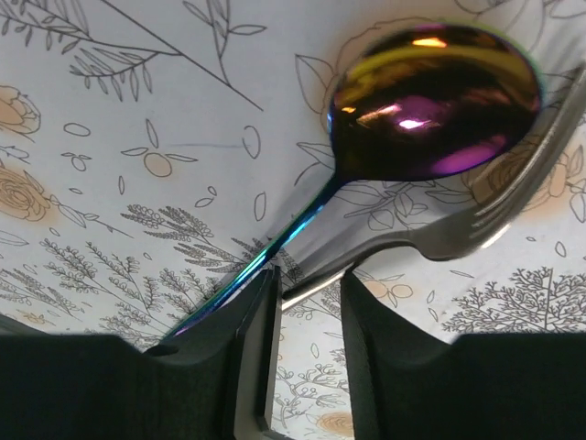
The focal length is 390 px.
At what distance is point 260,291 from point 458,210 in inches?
2.54

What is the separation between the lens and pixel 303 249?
142mm

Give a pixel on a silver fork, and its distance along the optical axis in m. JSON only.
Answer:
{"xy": [461, 234], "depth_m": 0.119}

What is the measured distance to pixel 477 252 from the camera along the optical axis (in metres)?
0.128

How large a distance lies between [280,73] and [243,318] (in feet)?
0.199

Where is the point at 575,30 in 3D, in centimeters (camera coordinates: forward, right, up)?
(8.0, 6.0, 4.0)

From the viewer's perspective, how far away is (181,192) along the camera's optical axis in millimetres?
133

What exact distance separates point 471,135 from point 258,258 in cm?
8.7

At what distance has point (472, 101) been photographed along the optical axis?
8.7cm

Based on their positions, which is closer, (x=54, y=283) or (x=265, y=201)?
(x=265, y=201)

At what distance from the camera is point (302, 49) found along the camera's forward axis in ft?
0.308

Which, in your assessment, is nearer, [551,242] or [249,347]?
[249,347]

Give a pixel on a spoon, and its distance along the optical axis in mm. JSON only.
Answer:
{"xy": [434, 102], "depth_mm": 89}

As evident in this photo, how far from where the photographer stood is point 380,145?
0.320 feet

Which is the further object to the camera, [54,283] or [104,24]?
[54,283]

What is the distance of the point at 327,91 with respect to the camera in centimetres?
10.0

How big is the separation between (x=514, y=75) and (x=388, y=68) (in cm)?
2.7

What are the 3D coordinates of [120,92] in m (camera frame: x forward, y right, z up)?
(0.111, -0.047, 0.035)

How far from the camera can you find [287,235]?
138 millimetres
